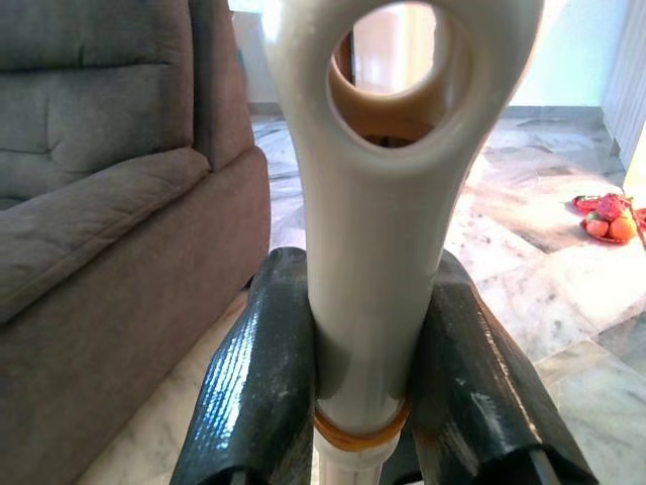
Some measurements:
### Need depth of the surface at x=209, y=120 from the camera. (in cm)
95.5 centimetres

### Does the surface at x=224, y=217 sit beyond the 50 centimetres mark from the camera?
yes

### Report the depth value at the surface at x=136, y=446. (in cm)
90.3 centimetres

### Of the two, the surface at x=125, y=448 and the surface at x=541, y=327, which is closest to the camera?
the surface at x=125, y=448

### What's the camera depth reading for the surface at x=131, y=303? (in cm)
80.7 centimetres

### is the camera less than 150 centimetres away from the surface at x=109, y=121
yes

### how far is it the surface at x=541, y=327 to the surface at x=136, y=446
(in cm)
102.8 centimetres

